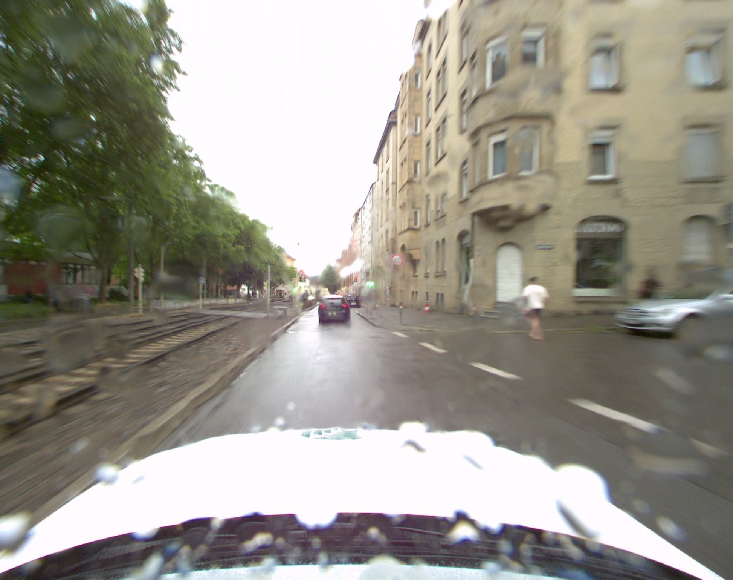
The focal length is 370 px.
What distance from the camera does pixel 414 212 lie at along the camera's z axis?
29.6m

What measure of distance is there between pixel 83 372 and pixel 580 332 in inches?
529

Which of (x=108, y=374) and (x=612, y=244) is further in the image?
(x=612, y=244)

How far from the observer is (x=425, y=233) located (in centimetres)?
2550

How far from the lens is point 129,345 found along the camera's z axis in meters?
10.8

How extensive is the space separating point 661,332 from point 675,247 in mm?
6797

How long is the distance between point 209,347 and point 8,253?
27.1 m

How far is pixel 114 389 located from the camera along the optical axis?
583 centimetres

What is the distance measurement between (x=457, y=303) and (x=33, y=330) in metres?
18.3

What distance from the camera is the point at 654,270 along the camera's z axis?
45.6 ft

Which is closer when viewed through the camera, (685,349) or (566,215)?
(685,349)

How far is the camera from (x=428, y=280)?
2477 centimetres

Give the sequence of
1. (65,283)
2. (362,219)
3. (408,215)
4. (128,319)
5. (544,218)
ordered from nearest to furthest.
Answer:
(544,218) < (128,319) < (408,215) < (65,283) < (362,219)

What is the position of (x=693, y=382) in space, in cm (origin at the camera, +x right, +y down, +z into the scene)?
(480, 136, 603)

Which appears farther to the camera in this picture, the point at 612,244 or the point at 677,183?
the point at 612,244

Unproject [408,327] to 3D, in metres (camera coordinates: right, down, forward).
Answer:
(1.44, 1.36, 13.62)

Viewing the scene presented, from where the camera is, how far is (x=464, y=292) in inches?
765

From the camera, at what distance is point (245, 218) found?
5900 centimetres

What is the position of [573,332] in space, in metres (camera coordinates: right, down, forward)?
(6.24, 1.27, 11.98)

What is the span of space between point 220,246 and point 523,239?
105 feet

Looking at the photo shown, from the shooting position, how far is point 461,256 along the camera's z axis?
19555 mm

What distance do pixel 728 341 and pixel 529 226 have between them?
6.84 meters

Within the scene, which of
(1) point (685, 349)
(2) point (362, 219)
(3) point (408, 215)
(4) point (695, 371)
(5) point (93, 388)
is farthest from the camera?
(2) point (362, 219)
